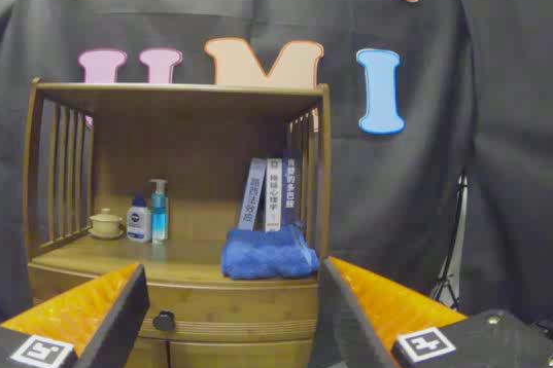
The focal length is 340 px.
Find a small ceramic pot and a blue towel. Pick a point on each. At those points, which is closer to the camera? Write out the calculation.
Small ceramic pot: at (104, 220), depth: about 78.8 cm
Blue towel: at (264, 254), depth: about 56.3 cm
Compare the depths: 56.3 < 78.8
Answer: blue towel
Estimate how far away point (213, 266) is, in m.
0.638
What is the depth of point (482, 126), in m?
0.991
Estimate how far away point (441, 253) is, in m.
1.026
